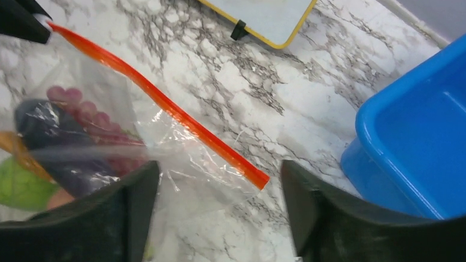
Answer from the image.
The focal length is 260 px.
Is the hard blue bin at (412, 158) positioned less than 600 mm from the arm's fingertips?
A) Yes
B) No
A) Yes
